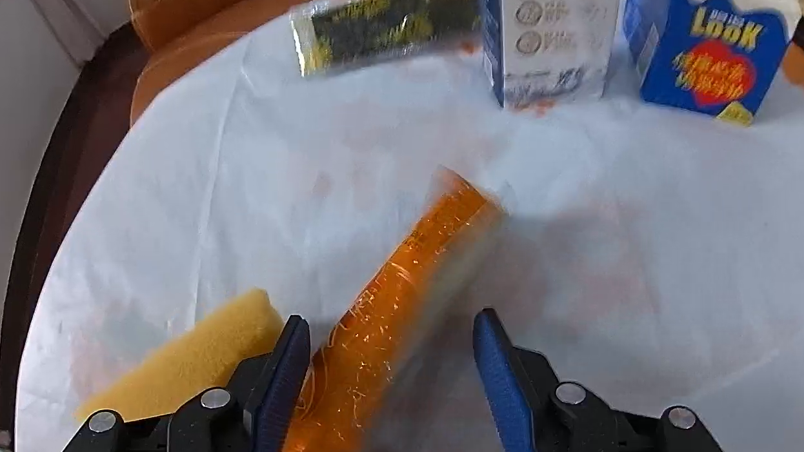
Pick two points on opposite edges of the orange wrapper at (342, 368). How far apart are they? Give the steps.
Physical size ≈ 2.3 cm
Edge pixels: (315, 352), (385, 395)
Size in the image = sqrt((385 - 315)^2 + (395 - 352)^2) = 82 px
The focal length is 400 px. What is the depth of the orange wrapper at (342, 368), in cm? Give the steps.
Distance from the camera = focal length * physical size / size in the image = 400 * 2.3 / 82 = 11.2 cm
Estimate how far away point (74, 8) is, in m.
1.467
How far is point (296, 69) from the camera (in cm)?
20.5
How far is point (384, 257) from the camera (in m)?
0.144
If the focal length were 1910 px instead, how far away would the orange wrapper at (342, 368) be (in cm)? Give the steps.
Distance from the camera = focal length * physical size / size in the image = 1910 * 2.3 / 82 = 53.6 cm
